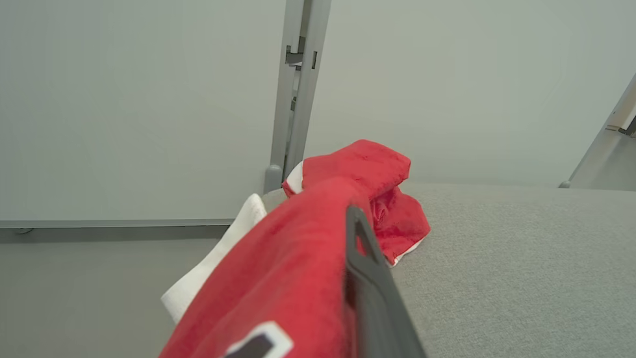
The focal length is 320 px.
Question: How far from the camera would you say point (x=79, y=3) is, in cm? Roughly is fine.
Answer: 53 centimetres.

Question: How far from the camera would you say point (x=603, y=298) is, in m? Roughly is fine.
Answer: Looks like 0.35 metres.

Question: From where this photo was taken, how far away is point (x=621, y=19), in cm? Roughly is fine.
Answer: Close to 77 centimetres.

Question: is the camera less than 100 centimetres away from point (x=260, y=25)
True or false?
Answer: True

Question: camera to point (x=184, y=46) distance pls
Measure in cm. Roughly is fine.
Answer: Close to 60 centimetres.

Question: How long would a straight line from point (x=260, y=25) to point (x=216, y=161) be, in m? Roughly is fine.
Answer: Roughly 0.30 metres.

